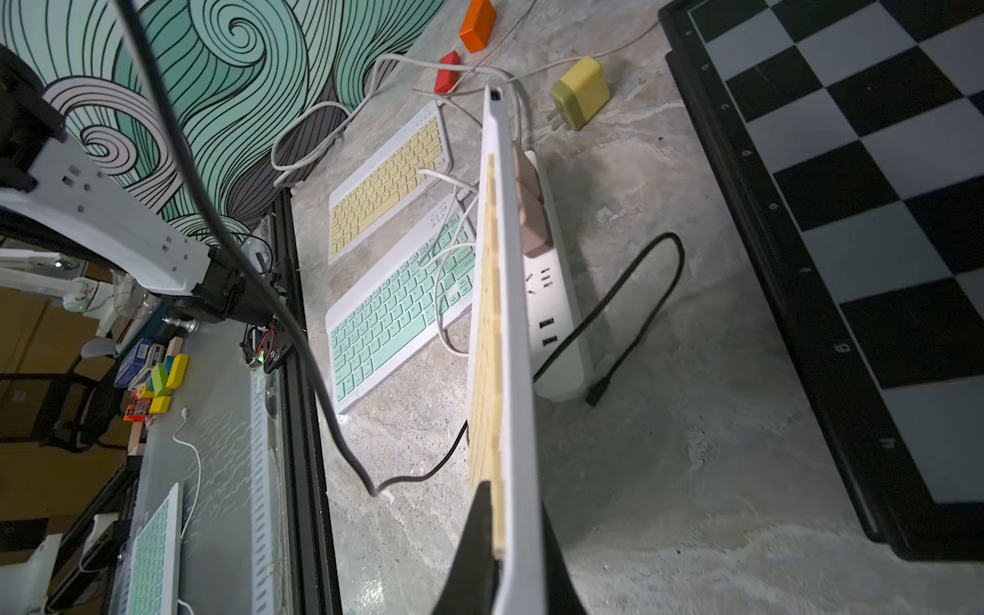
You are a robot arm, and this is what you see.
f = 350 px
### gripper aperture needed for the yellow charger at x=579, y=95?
Around 4.4 centimeters

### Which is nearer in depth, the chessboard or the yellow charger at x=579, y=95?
The chessboard

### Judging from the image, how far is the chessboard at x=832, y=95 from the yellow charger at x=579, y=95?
Around 17.9 centimeters

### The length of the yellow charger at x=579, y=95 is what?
Around 6.8 centimeters

